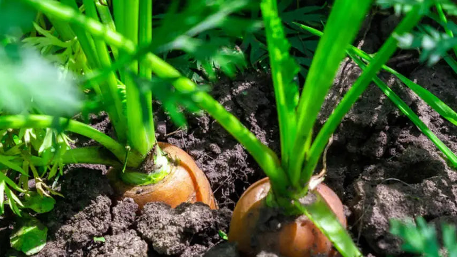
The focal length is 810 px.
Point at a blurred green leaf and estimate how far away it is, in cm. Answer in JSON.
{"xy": [29, 237], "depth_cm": 32.4}
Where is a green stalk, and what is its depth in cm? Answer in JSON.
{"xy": [357, 91], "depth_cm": 25.8}
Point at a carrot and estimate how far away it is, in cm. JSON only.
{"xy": [283, 230], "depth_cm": 28.1}
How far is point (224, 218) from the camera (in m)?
0.324
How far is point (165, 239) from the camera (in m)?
0.309
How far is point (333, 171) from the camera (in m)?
0.336
